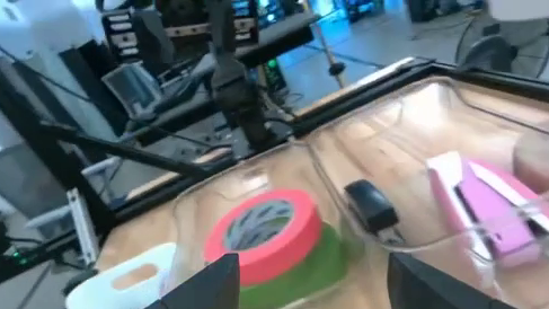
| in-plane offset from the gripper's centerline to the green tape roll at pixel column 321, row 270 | right: 0.03 meters, down: 0.12 meters |
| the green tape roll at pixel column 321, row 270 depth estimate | 0.34 meters |
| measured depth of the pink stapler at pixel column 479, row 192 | 0.34 meters |
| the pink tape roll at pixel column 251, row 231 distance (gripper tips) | 0.29 meters |
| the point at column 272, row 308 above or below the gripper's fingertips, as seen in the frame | below |
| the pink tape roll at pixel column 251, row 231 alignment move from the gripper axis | left: 0.04 meters, down: 0.11 meters |
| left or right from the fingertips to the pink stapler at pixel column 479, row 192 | right |
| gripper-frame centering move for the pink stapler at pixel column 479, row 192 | right: 0.17 meters, down: 0.05 meters |
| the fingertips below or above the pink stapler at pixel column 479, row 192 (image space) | below |
